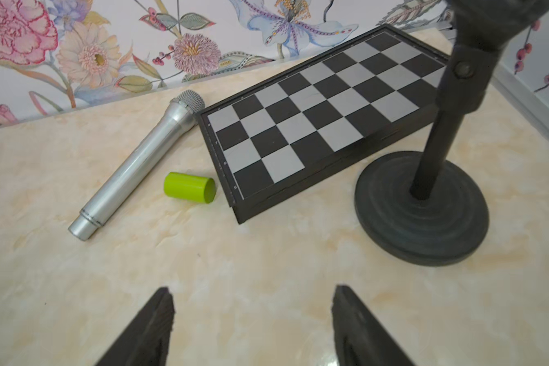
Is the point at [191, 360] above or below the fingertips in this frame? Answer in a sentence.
In the frame, the point at [191, 360] is below the fingertips.
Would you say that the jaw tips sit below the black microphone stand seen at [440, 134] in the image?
Yes.
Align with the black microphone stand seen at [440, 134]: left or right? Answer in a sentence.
The side of the gripper that the black microphone stand seen at [440, 134] is on is the right.
